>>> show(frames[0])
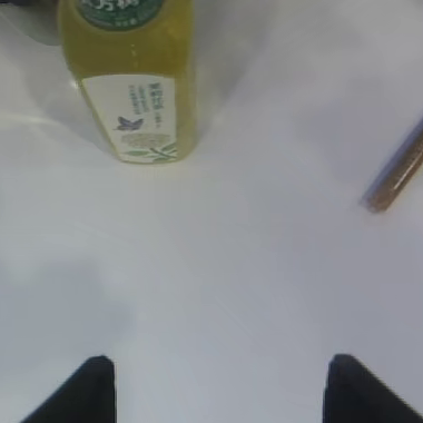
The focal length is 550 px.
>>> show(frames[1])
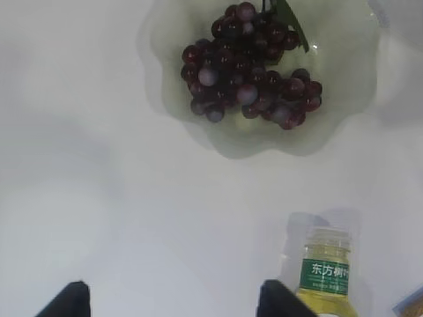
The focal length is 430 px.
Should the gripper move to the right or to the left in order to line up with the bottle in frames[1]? right
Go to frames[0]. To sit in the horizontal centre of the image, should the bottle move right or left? right
